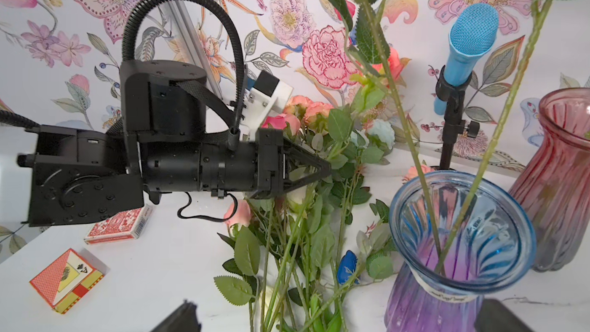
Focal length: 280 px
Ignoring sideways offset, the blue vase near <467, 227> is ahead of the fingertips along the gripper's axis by 136 mm.
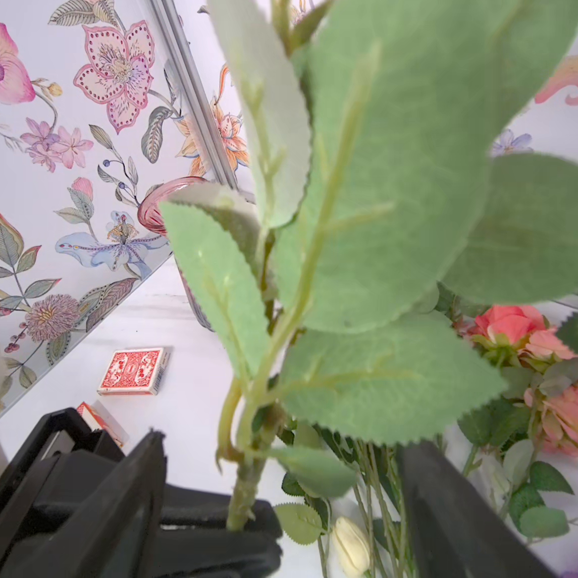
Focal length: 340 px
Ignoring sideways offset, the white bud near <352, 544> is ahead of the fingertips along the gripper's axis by 109 mm.
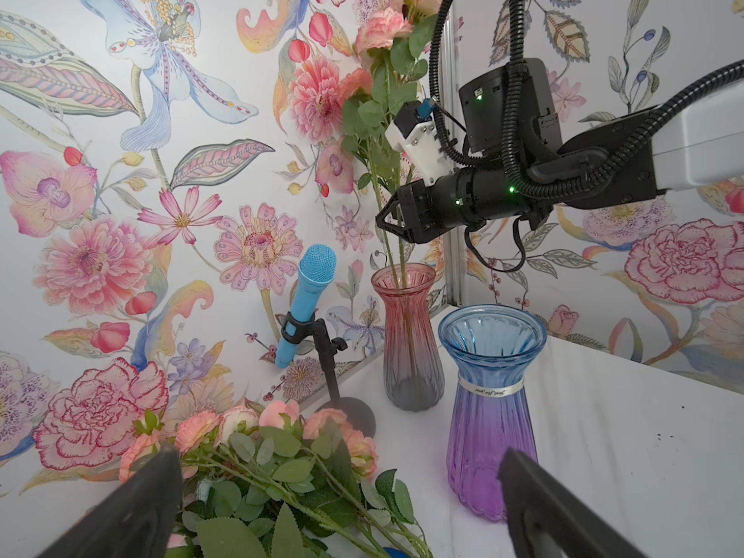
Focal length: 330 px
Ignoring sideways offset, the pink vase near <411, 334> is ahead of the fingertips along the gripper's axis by 360 mm.
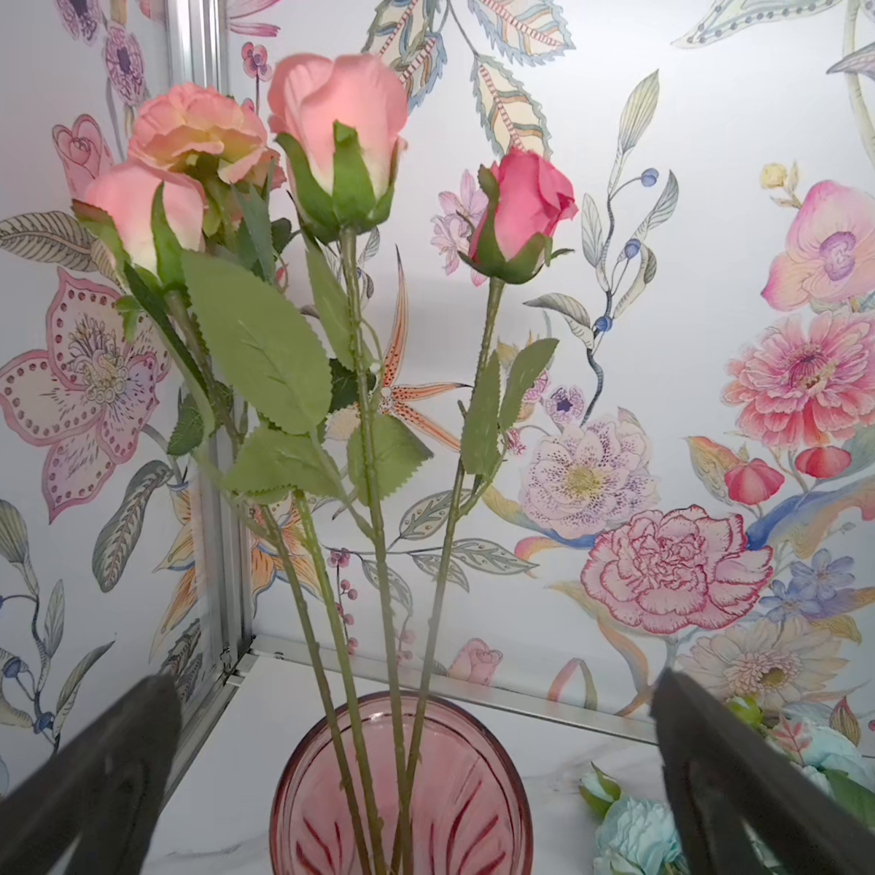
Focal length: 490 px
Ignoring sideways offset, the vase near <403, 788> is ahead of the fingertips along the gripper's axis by 58 mm.
